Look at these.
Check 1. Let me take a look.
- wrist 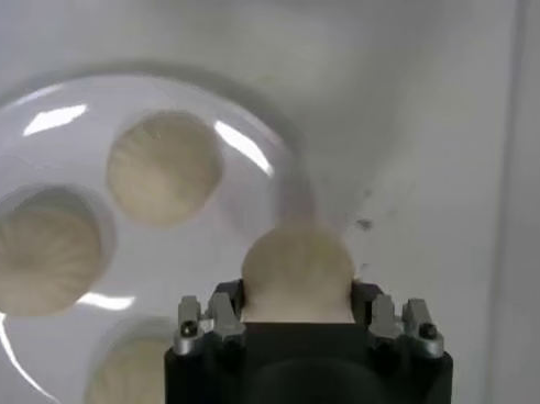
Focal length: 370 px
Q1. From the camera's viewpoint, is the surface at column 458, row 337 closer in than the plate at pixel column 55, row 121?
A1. no

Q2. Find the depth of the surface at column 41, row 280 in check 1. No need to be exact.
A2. Looking through the camera, the surface at column 41, row 280 in check 1 is about 25 centimeters away.

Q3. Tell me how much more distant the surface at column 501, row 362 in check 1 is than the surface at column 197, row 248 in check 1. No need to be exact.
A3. The depth gap between the surface at column 197, row 248 in check 1 and the farther surface at column 501, row 362 in check 1 is 5 centimeters.

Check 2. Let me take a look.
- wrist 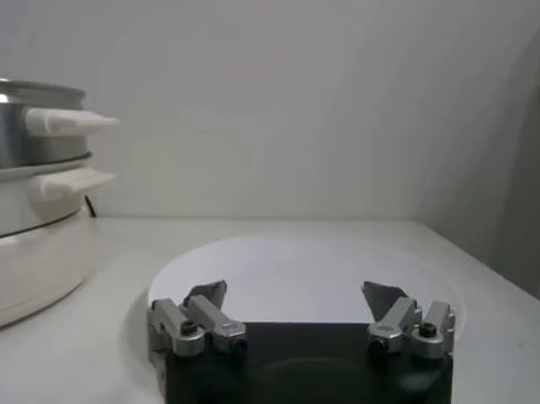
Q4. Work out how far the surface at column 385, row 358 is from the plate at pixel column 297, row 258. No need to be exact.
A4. Taking depth into account, the surface at column 385, row 358 and the plate at pixel column 297, row 258 are 35 centimeters apart.

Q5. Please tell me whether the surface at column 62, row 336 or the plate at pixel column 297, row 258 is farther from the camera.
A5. Ranking the surface at column 62, row 336 and the plate at pixel column 297, row 258 by depth, the farther comes out as the plate at pixel column 297, row 258.

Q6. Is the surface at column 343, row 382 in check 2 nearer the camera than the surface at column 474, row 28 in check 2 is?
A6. yes

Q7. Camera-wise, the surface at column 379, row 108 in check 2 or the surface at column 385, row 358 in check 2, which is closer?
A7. Between the surface at column 379, row 108 in check 2 and the surface at column 385, row 358 in check 2, the lens is nearest to the surface at column 385, row 358 in check 2.

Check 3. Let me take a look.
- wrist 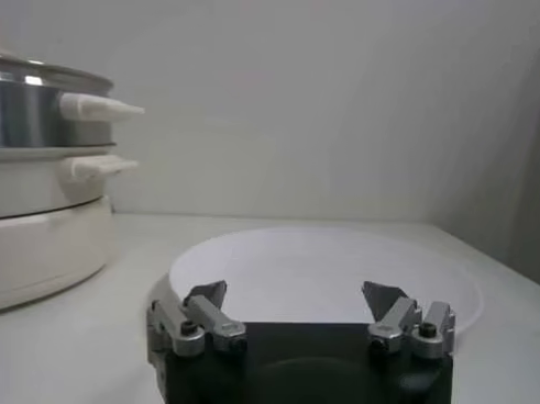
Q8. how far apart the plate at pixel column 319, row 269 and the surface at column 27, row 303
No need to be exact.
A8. Measured point to point, the plate at pixel column 319, row 269 and the surface at column 27, row 303 are 31 centimeters apart.

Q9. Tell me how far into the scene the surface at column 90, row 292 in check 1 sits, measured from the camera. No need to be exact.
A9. In camera coordinates, the surface at column 90, row 292 in check 1 has a depth of 28 centimeters.

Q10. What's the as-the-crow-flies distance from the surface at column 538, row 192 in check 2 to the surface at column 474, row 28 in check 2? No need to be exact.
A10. From the surface at column 538, row 192 in check 2 to the surface at column 474, row 28 in check 2 it is 35 centimeters.

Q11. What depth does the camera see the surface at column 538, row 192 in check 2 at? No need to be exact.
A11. From where the picture was taken, the surface at column 538, row 192 in check 2 is about 71 centimeters away.

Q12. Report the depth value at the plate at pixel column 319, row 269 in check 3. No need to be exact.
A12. Relative to the camera, the plate at pixel column 319, row 269 in check 3 sits at a depth of 44 centimeters.

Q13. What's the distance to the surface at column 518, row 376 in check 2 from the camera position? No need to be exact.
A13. The distance from the camera to the surface at column 518, row 376 in check 2 comes out to 28 centimeters.

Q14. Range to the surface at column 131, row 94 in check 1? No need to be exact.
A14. The range from the camera to the surface at column 131, row 94 in check 1 is 28 centimeters.

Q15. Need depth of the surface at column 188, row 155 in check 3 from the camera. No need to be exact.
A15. The depth at the surface at column 188, row 155 in check 3 is 71 centimeters.

